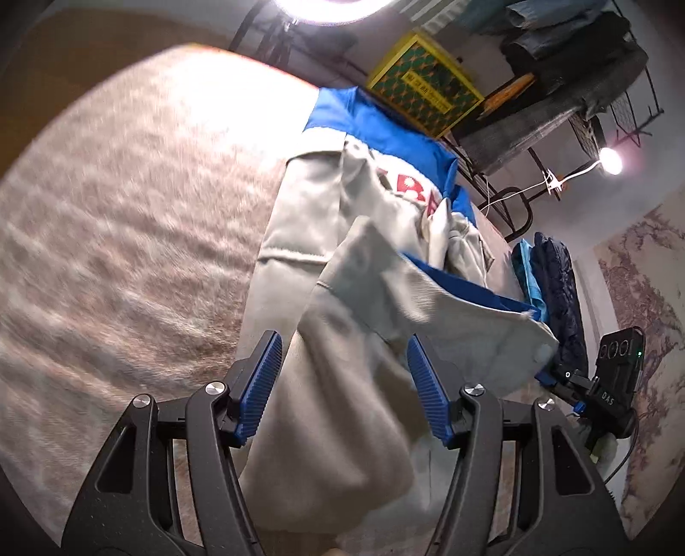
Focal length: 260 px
[INFO] distance to pixel (229,259) minus distance to pixel (143,257): 3.8 cm
[INFO] pixel (513,81) observed depth: 64.0 cm
[INFO] nearer to lens (pixel (476,129) / pixel (546,287)): pixel (546,287)
[INFO] estimated depth of pixel (422,104): 76.8 cm
[INFO] pixel (233,170) z distance from camera: 20.1 cm
[INFO] 3D distance between pixel (143,257) and pixel (229,259): 6.1 cm
